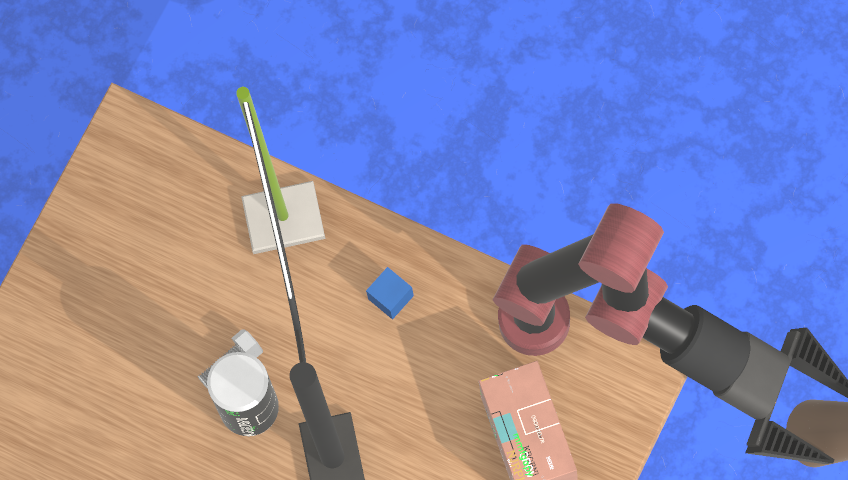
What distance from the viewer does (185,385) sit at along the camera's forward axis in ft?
11.541

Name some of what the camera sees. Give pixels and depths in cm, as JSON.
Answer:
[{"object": "can", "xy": [243, 394], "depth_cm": 338.5}]

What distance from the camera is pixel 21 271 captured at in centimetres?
356.7

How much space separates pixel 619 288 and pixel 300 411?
54.8 centimetres

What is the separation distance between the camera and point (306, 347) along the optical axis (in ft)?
11.558

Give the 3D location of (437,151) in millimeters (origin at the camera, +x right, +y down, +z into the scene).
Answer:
(19, -123, 4409)

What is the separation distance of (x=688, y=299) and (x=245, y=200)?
959 mm

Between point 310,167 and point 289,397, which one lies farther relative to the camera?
point 310,167

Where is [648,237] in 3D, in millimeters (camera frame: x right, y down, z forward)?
(217, -2, 3059)

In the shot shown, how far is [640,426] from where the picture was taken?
3.476 m

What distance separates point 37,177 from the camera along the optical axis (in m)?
4.429

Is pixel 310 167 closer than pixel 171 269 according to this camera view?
No

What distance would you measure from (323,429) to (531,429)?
0.244 meters

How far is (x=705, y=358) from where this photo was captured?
319.1 cm

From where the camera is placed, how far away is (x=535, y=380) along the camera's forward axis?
341.7 centimetres

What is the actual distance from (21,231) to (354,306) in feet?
3.288

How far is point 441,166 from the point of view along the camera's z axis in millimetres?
4402

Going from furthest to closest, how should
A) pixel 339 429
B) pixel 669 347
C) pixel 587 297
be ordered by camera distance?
pixel 587 297
pixel 339 429
pixel 669 347
